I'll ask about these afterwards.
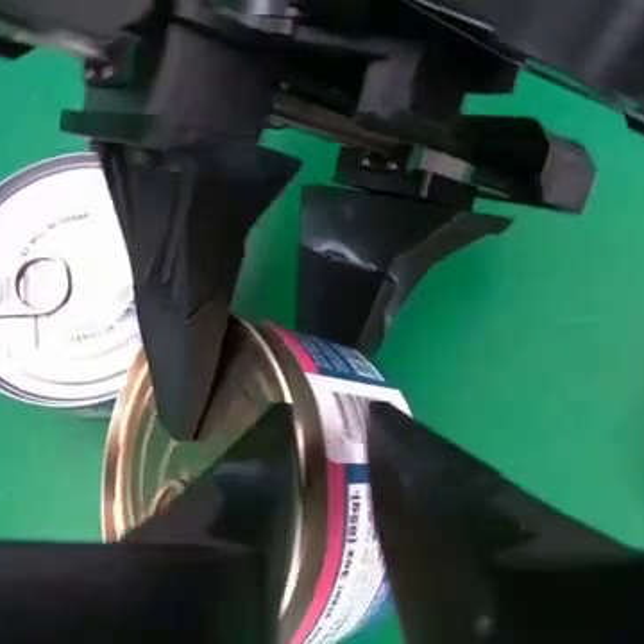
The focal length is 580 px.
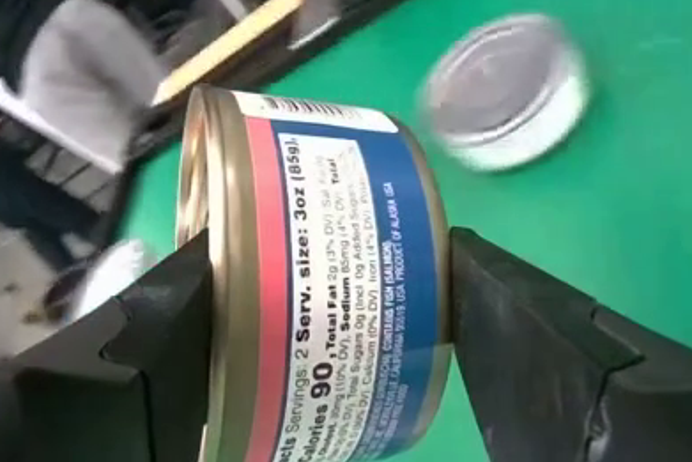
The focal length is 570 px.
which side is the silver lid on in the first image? left
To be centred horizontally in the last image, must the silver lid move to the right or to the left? left
